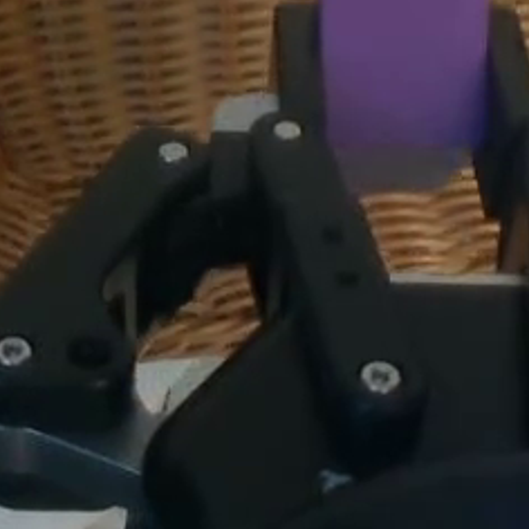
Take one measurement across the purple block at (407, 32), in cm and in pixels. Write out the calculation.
Real span ≈ 2.5 cm
Endpoints: (321, 32), (487, 32)
Span in the image = 487 - 321 = 166 px
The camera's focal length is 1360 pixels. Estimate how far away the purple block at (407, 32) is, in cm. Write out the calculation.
Distance = focal length * real span / span in the image = 1360 * 2.5 / 166 = 20.5 cm
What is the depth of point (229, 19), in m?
0.382
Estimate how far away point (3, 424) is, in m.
0.151
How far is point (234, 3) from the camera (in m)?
0.379
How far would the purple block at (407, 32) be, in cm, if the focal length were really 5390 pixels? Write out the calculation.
Distance = focal length * real span / span in the image = 5390 * 2.5 / 166 = 81.2 cm
